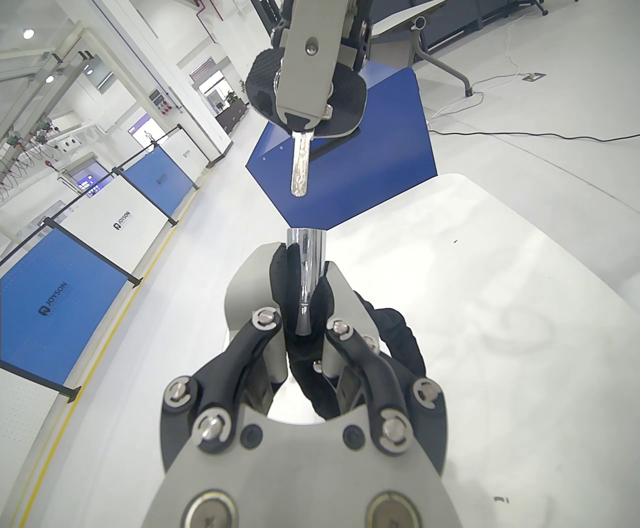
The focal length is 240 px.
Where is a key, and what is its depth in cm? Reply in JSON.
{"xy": [300, 167], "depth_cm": 11.3}
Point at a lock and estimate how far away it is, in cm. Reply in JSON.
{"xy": [308, 244], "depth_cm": 10.9}
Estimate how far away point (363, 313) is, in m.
0.099
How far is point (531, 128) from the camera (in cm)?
130.8
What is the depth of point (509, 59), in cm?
195.6
